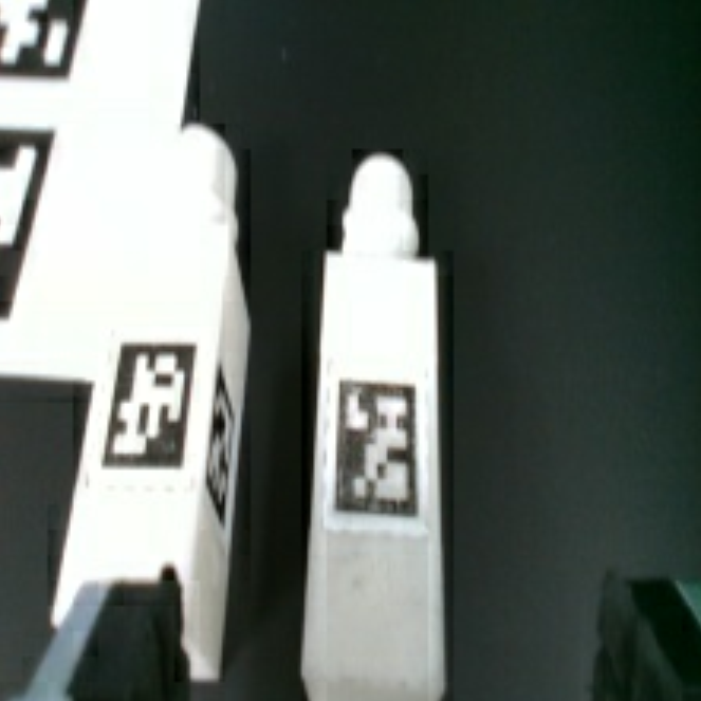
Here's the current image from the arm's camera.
Between the spot at (404, 553) and the spot at (220, 68), the lens is nearest to the spot at (404, 553).
Comparing the spot at (7, 363) with the spot at (118, 77), the nearer to the camera is the spot at (7, 363).
The camera is separated from the spot at (556, 531) by 15 cm.
The spot at (677, 350) appears at a camera distance of 16 cm.
From the look of it, the spot at (429, 658) is 11 cm from the camera.
